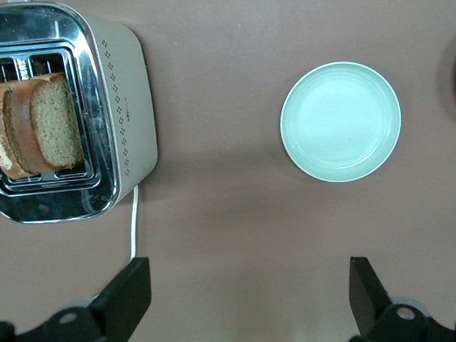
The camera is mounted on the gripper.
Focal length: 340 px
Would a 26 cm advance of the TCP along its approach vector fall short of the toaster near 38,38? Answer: no
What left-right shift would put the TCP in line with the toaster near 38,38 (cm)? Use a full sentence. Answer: Lining my fingers up with the toaster near 38,38 takes a sideways move of 24.1 cm left.
